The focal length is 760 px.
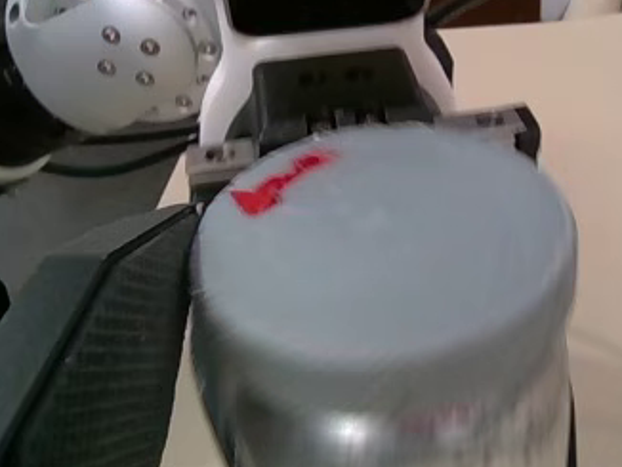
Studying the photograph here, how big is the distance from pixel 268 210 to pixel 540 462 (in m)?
0.046

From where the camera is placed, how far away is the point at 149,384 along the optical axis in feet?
0.269

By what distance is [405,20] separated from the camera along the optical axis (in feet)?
0.499

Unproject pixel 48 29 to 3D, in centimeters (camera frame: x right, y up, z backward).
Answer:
(-7.8, 6.2, -23.0)

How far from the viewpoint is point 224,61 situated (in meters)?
0.167

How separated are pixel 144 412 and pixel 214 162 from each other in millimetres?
86

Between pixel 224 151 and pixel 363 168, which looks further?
pixel 224 151

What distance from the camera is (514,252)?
8.5cm

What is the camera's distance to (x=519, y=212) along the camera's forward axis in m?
0.091

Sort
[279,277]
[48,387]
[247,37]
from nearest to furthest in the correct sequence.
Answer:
1. [48,387]
2. [279,277]
3. [247,37]

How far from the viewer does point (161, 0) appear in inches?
8.72

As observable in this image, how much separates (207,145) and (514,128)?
6.8 centimetres

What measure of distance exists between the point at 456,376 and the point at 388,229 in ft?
0.072

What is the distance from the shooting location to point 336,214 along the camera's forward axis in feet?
0.315

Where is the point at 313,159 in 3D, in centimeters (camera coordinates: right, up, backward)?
(0.0, 1.1, -10.6)

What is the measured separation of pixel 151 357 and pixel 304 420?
1.8 centimetres

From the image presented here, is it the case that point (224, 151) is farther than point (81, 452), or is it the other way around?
point (224, 151)

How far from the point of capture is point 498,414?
81mm

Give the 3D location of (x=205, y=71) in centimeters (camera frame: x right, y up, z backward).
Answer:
(-3.3, 5.1, -23.5)

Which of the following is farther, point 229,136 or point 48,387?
point 229,136

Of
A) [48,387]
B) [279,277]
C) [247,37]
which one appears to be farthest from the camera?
[247,37]

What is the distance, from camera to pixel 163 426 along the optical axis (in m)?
0.090
